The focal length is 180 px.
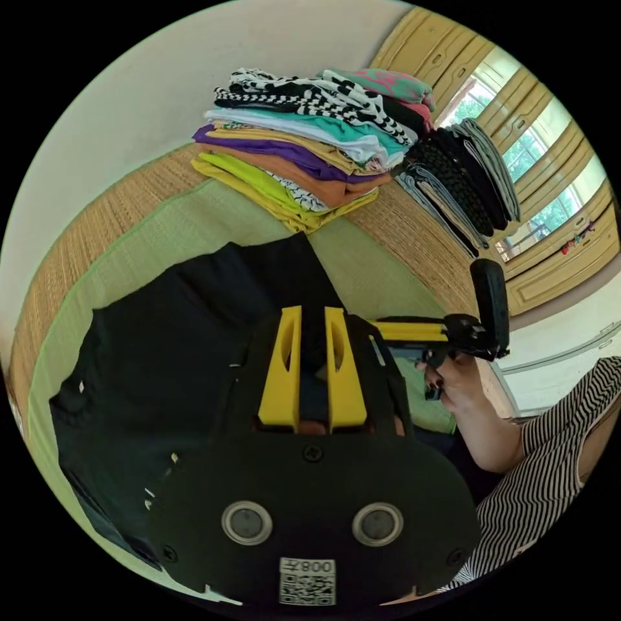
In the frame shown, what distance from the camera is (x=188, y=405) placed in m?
0.18

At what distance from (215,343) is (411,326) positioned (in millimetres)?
260

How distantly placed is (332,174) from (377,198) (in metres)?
0.31

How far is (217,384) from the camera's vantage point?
0.641ft

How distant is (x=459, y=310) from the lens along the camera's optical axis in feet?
1.29

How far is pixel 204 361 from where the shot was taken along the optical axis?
0.20m

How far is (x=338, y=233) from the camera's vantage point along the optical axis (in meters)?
0.35

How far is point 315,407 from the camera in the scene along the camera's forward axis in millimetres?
217

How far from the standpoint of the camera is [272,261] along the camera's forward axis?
10.82 inches

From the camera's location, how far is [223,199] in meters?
0.29

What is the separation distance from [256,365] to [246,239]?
0.27 m

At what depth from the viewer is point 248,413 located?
0.06m

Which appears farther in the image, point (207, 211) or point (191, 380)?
point (207, 211)

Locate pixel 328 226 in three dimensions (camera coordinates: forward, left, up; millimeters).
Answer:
(350, -31, 185)

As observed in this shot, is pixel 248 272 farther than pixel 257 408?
Yes

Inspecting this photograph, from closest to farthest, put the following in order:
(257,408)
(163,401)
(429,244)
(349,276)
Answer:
(257,408) < (163,401) < (349,276) < (429,244)

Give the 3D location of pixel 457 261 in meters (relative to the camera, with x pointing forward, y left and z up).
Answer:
(0.474, -0.473, 0.180)

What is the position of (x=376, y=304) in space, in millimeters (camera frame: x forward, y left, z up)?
(320, -115, 22)

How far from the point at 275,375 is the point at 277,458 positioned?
0.04m

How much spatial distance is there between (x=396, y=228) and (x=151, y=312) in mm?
551

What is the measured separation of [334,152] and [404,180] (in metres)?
0.54

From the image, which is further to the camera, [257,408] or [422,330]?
[422,330]

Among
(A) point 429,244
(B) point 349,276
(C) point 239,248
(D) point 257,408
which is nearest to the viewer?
(D) point 257,408
